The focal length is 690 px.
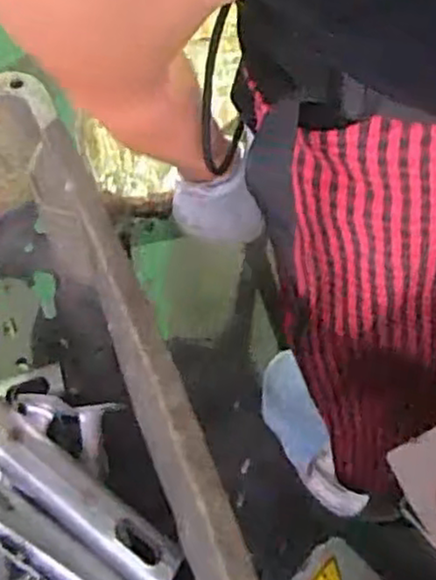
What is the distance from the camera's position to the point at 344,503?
1044 mm

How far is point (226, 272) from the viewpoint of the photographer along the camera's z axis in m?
1.182

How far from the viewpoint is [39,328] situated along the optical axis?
51.0cm

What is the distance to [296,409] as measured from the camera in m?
1.068

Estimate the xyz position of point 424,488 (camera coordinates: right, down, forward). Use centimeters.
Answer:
(11.3, 10.5, 41.0)

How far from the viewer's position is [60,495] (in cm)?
39.9

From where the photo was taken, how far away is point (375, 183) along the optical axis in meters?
0.355

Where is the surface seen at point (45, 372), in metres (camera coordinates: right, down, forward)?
(-0.119, 0.053, 0.487)

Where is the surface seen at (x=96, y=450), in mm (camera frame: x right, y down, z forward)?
(-76, 95, 448)

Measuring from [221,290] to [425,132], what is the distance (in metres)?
0.862

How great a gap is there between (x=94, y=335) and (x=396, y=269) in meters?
0.229

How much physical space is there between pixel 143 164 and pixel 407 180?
0.302 m

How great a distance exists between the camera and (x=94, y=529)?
1.307 ft

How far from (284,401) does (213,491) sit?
2.441 ft

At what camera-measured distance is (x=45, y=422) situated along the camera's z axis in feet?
1.405

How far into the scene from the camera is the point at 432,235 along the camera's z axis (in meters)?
0.368

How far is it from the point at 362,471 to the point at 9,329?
1.062ft
